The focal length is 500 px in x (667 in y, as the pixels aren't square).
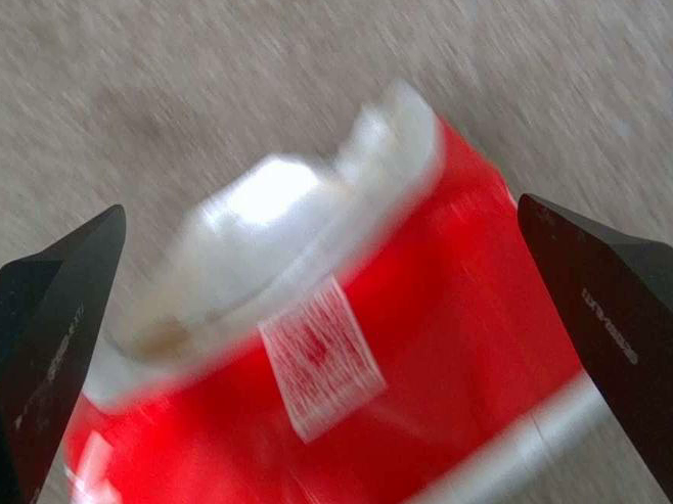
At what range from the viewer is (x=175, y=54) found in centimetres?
20.5

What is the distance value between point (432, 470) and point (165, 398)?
3.00 inches

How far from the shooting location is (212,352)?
147 millimetres

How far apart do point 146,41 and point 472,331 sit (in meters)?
0.159

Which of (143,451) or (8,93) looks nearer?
(143,451)

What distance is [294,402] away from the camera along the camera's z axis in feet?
0.477

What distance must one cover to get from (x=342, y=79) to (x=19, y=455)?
0.156 metres

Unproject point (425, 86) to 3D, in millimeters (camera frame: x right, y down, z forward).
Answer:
(35, -49, 199)

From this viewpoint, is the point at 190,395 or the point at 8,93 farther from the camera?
the point at 8,93

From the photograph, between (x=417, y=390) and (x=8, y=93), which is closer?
(x=417, y=390)

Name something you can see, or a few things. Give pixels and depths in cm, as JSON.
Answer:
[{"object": "carton", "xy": [424, 321], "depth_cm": 15.0}]

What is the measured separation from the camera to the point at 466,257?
154 millimetres

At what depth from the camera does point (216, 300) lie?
153mm

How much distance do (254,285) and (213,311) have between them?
0.046ft

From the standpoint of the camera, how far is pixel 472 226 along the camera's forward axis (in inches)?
6.12

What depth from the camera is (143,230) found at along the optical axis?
18.5 cm

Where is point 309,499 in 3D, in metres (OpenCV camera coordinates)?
(-0.008, 0.050, 0.139)

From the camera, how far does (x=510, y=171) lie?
189mm
